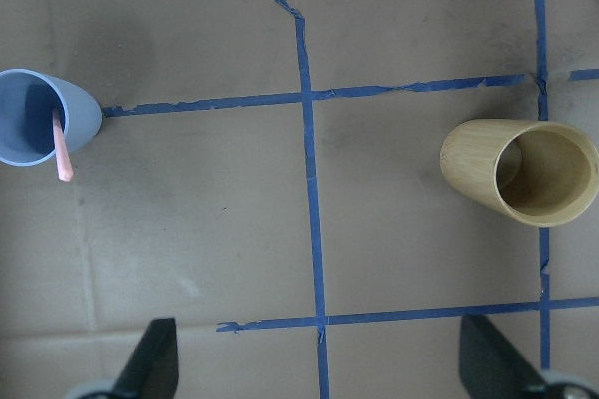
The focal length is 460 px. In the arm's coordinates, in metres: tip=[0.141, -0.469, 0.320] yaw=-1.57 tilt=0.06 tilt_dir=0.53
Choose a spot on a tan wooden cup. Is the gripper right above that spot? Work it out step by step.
Tan wooden cup: at (529, 169)
Where the gripper would land: (303, 201)
Error right in the picture ≈ 0.221 m
Error up in the picture ≈ 0.031 m
Picture right, in the arm's axes = (cos(yaw), sin(yaw)) = (cos(-1.57), sin(-1.57)) = (0.001, -1.000)
Picture up, in the arm's axes = (-sin(yaw), cos(yaw)) = (1.000, 0.001)
Move = error right * picture right + error up * picture up = 0.221 * (0.001, -1.000) + 0.031 * (1.000, 0.001) = (0.031, -0.221) m
Target = tip + move = (0.141, -0.469) + (0.031, -0.221) = (0.172, -0.690) m
Distance to move = sqrt(0.031^2 + (-0.221)^2) = 0.223 m
Lined up (within 0.02 m)? 0.223 >= 0.02, so no
